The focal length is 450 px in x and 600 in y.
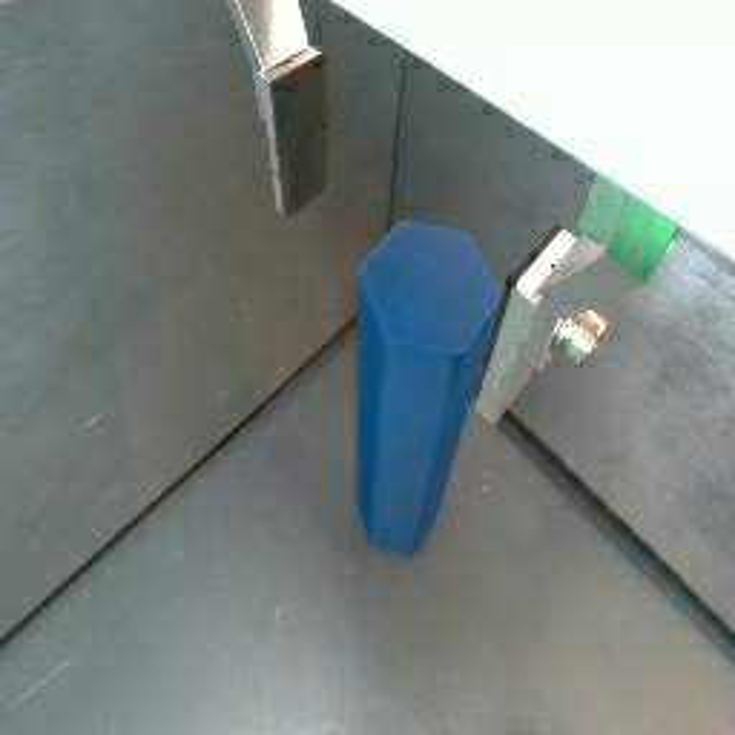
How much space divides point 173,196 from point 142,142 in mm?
27

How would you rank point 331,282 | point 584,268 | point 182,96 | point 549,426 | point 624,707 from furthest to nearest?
point 331,282, point 549,426, point 182,96, point 624,707, point 584,268

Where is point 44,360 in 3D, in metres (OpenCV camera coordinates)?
(-0.169, -0.004, 0.239)

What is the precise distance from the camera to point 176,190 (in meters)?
0.268

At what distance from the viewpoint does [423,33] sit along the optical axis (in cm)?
8.5

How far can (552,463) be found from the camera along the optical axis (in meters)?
0.295

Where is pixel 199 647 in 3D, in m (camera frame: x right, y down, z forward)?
(-0.087, 0.113, 0.244)

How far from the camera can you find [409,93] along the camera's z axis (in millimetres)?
337

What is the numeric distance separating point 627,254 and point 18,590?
29.8 centimetres

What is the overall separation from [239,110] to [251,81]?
0.016m

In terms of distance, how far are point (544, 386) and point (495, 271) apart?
0.223ft

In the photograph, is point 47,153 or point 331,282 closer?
point 47,153

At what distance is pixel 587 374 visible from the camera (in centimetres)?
27.7

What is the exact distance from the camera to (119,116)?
0.820 feet

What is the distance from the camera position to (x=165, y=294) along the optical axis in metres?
0.268

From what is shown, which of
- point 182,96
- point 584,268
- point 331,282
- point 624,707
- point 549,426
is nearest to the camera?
point 584,268

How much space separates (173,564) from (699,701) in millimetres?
292

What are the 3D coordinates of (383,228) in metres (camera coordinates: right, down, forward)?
(0.019, -0.083, 0.347)

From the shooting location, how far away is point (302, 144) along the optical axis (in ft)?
0.443

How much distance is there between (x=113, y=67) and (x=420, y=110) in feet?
0.664

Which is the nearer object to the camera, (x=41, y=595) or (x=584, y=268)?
(x=584, y=268)

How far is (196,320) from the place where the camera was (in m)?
0.278
